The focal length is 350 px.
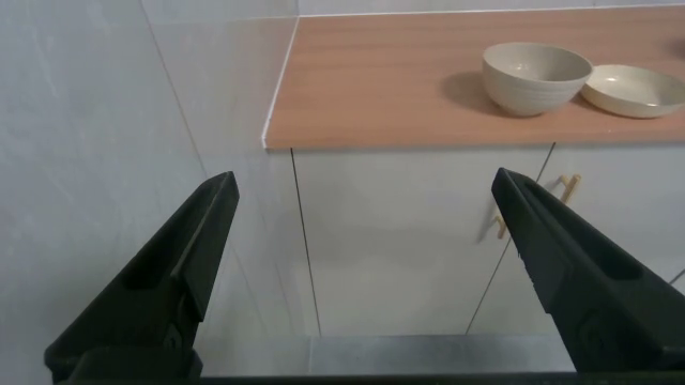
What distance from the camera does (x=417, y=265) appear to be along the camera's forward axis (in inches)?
27.11

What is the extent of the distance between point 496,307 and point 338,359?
1.507 feet

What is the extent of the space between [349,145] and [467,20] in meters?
0.614

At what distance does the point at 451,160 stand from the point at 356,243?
0.744 ft

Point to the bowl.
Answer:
[535, 78]

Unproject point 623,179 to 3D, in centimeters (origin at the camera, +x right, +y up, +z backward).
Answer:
(44.4, 2.7, -54.1)

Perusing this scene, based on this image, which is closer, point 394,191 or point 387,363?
point 394,191

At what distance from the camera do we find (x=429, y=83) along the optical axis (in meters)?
0.593

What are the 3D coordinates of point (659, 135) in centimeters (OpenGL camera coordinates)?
(44.1, 8.4, -47.6)

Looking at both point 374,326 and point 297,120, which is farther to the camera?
point 374,326

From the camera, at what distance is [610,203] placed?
0.581m

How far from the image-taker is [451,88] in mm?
578

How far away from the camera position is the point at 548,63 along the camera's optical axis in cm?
53.7

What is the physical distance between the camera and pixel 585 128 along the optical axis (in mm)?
477

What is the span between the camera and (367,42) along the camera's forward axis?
750 millimetres

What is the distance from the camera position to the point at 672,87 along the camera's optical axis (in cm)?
55.3

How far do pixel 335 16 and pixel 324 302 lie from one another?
0.698 m

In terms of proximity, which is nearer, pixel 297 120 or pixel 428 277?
pixel 297 120
